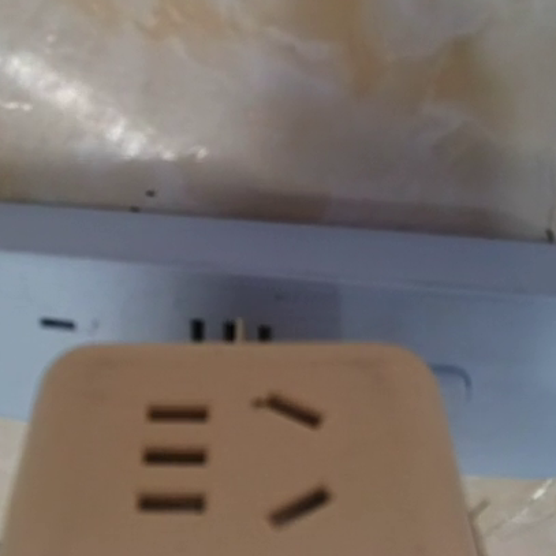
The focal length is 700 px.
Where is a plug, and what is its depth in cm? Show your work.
Pixel: (170, 450)
Edges: (25, 449), (451, 449)
Apparent size = 451 - 25 = 426 px
Physical size ≈ 5.3 cm
Depth = focal length * physical size / apparent size = 700 * 5.3 / 426 = 8.7 cm
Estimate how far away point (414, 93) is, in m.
0.130
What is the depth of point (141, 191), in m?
0.151
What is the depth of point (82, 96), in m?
0.144
